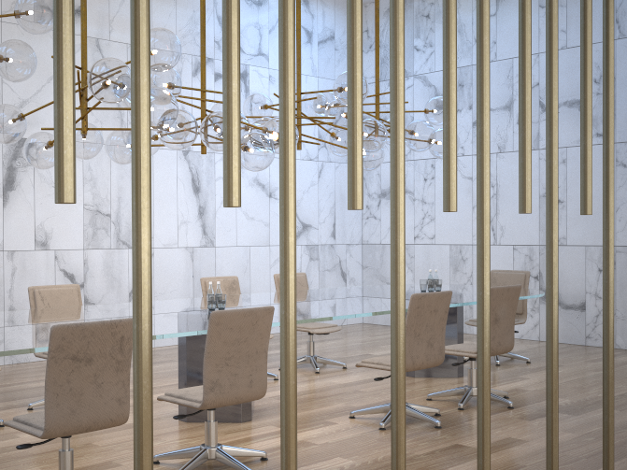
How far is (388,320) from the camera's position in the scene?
42.0 ft

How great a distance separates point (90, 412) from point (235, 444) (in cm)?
166

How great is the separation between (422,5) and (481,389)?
37.8 ft

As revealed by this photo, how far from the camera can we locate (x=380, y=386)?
777cm

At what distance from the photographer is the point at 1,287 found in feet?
28.9

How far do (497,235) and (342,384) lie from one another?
4.50 m

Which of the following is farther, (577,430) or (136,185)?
(577,430)

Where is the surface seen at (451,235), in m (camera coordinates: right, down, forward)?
(1.96, 0.00, 12.01)

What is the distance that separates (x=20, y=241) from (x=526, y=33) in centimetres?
824

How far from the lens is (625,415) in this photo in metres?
6.64

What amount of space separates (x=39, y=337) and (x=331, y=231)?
323 inches

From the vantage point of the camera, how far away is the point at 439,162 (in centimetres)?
1214

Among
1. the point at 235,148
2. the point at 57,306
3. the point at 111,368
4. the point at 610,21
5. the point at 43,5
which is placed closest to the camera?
the point at 235,148

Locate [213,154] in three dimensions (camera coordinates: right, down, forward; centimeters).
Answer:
(-133, -107, 1096)

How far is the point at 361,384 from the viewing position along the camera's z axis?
7850 mm

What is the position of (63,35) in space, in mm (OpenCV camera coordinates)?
(-269, -215, 874)

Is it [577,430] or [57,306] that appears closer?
[577,430]

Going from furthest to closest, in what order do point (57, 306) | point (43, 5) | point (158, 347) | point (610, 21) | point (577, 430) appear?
point (158, 347)
point (57, 306)
point (577, 430)
point (43, 5)
point (610, 21)

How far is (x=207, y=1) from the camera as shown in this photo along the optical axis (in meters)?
10.9

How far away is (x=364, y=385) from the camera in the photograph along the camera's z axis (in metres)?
7.80

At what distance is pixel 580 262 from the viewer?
10.7 m

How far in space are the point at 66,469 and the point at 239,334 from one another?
1213 mm

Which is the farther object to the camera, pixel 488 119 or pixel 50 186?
pixel 50 186
